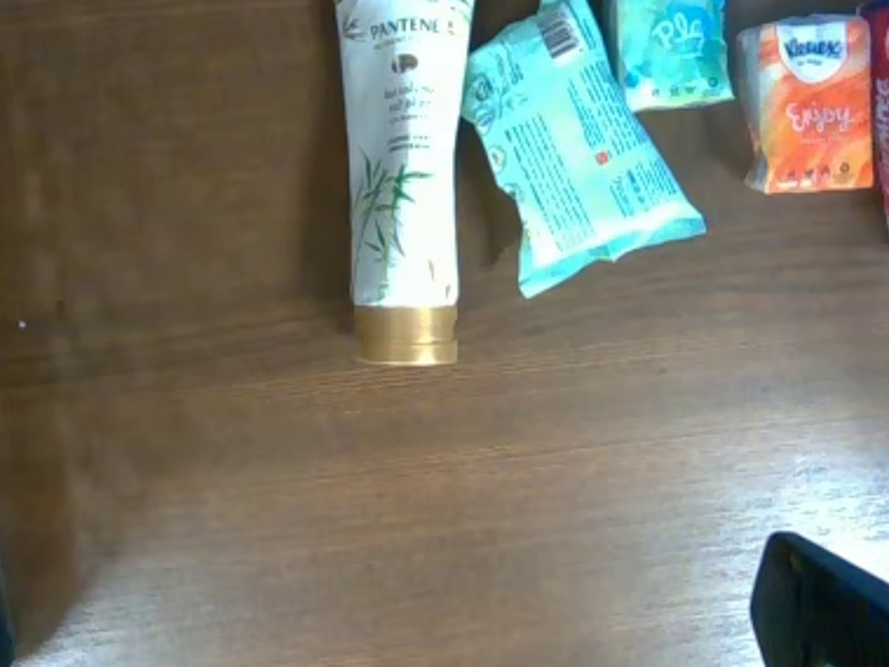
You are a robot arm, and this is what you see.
The axial distance from the jaws to the orange pack is 275mm.
Measured from the fingertips, the teal wipes packet at <573, 156> is 266mm away.
For the fingers to line up with the orange pack, the hand should shift 187mm to the right.
